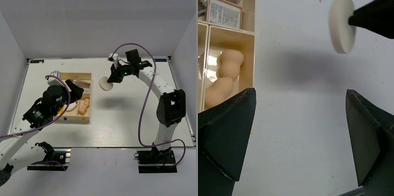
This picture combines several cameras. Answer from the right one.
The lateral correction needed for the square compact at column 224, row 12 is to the left.
